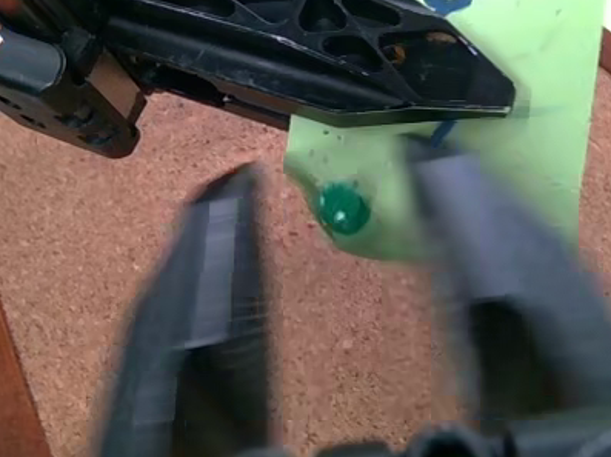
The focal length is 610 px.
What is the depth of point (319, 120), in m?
0.12
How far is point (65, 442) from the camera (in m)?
0.18
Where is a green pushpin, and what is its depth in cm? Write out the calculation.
Location: (342, 210)
Opposite edges: (317, 208), (370, 208)
Apparent size = 370 - 317 = 53 px
Real size ~ 1.0 cm
Depth = focal length * real size / apparent size = 610 * 1.0 / 53 = 11.5 cm
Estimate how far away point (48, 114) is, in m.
0.12
